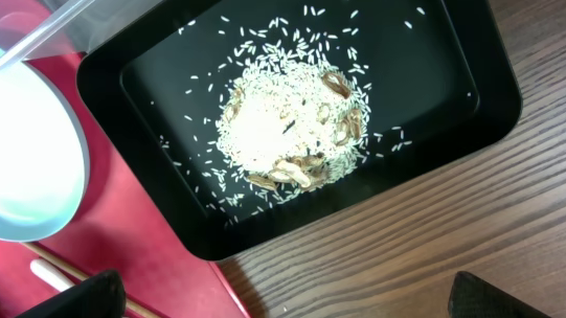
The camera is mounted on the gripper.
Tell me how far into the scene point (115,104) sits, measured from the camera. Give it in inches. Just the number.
10.8
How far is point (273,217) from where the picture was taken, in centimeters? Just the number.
30.0
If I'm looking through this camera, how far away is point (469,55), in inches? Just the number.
9.4
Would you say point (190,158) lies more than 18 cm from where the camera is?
Yes.
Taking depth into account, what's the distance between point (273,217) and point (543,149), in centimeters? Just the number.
22.3
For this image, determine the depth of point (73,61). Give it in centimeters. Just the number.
28.3
